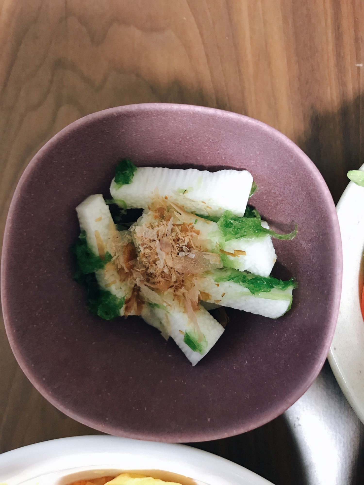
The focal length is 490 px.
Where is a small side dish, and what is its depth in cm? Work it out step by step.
Position in the image: (179, 252)
Opposite edges: (80, 227), (294, 281)
Apparent size = √((294 − 80)² + (281 − 227)²) = 221 px
Physical size ≈ 7.8 cm
Depth = focal length × physical size ÷ apparent size = 490 × 7.8 ÷ 221 = 17.3 cm
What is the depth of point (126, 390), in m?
0.161
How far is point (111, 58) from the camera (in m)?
0.199
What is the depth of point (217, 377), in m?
0.166
